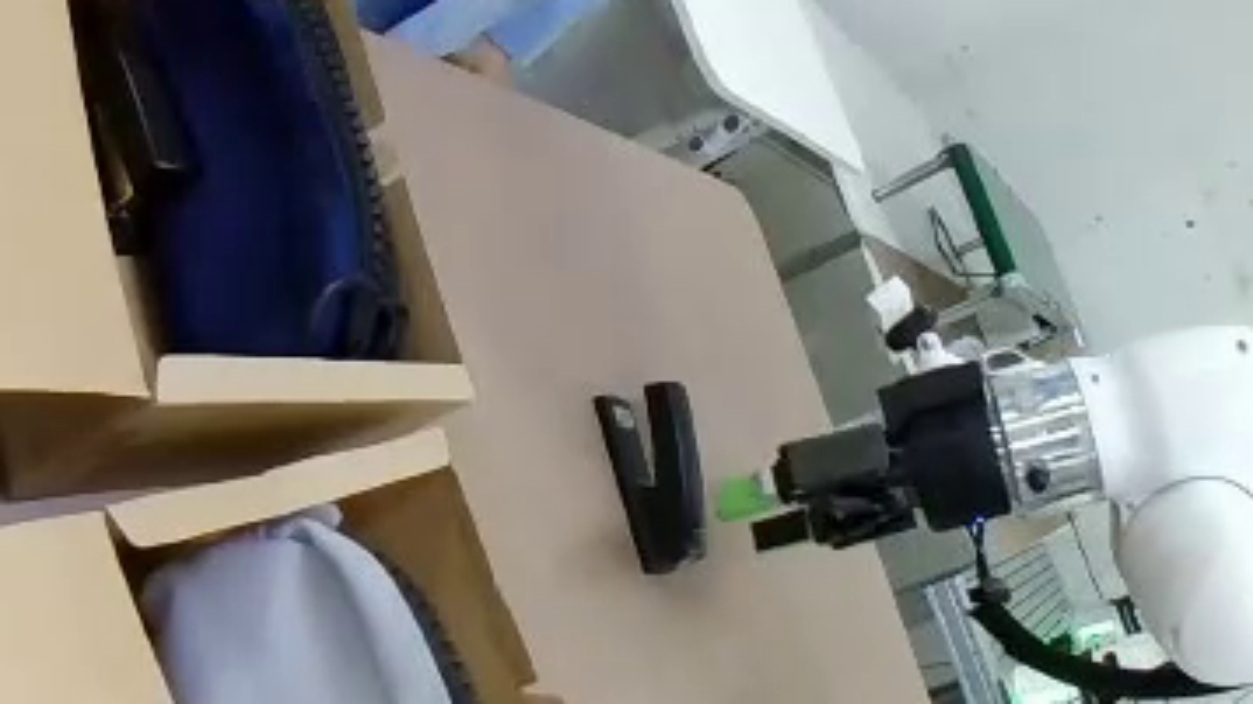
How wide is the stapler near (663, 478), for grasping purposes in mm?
55
